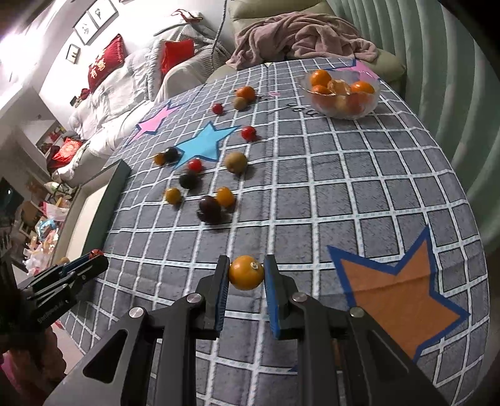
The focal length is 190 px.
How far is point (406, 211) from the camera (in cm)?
13.4
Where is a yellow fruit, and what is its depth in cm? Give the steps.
Location: (245, 271)
Edges: (232, 263), (259, 284)
Span in pixels = √((259 − 232)² + (284 − 263)²) = 34 px
Real span ≈ 2.0 cm
Depth = focal length × real span / span in pixels = 190 × 2.0 / 34 = 11.2 cm
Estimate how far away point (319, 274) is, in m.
0.14
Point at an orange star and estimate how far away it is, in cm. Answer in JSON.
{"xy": [400, 296], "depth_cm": 10.2}
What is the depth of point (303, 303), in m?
0.07
